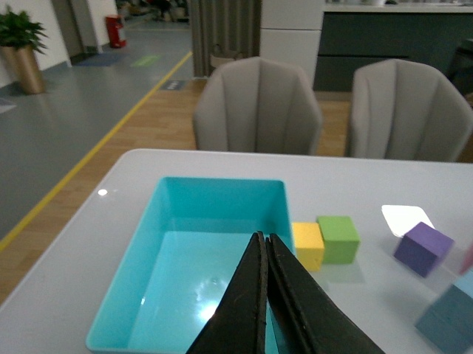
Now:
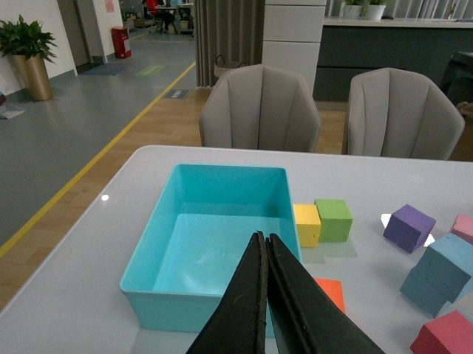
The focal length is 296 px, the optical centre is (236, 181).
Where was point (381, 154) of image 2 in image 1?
[387, 153]
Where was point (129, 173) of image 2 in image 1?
[114, 182]
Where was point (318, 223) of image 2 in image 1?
[320, 247]
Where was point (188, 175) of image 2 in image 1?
[176, 189]
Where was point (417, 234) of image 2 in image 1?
[433, 258]
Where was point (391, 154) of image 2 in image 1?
[398, 153]
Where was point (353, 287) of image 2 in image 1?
[361, 321]
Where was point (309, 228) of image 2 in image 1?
[310, 252]
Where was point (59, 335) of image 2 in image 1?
out of view
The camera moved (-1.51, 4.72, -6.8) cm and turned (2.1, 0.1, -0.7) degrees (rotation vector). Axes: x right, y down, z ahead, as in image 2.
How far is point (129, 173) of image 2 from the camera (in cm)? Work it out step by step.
Same point in image 1: (114, 182)
Lens distortion: small
Corrected for the turn = (114, 182) rotated by (-2.1, -0.1, 0.7) degrees = (113, 191)
Shift in y = 191 - 173 = 18 px
Pixels from centre = 191 - 181 = 10 px
Depth = (focal length × move down - pixels from centre × move ahead) / shift = (296 × 4.72 - 10 × (-6.8)) / 18 = (1397.12 - (-68)) / 18 = 1465.12 / 18 = 81.4 cm
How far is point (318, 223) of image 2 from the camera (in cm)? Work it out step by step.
Same point in image 1: (320, 247)
Lens distortion: small
Corrected for the turn = (320, 247) rotated by (-2.1, -0.1, 0.7) degrees = (319, 259)
Shift in y = 259 - 223 = 36 px
Pixels from centre = 259 - 181 = 78 px
Depth = (focal length × move down - pixels from centre × move ahead) / shift = (296 × 4.72 - 78 × (-6.8)) / 36 = (1397.12 - (-530.4)) / 36 = 1927.52 / 36 = 53.5 cm
